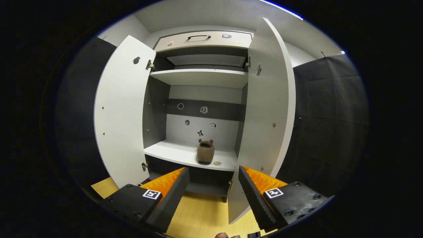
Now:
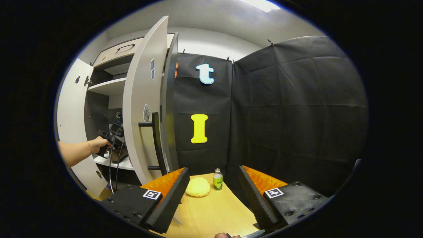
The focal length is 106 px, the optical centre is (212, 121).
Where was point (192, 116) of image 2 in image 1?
hidden
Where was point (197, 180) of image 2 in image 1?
hidden
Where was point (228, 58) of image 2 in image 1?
hidden
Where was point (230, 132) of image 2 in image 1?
hidden
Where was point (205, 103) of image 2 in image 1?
hidden
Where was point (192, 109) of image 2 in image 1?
hidden
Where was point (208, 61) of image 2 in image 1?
hidden
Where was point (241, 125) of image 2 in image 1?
[295, 133]
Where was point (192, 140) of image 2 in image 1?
hidden
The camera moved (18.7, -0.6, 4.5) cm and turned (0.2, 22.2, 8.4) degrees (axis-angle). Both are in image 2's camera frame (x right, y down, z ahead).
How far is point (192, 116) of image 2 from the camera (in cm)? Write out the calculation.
Same point in image 1: hidden, so can't triangulate
Depth by eye ≈ 103.6 cm
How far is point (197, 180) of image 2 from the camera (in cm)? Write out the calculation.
Same point in image 1: hidden, so can't triangulate
Depth by eye ≈ 65.9 cm
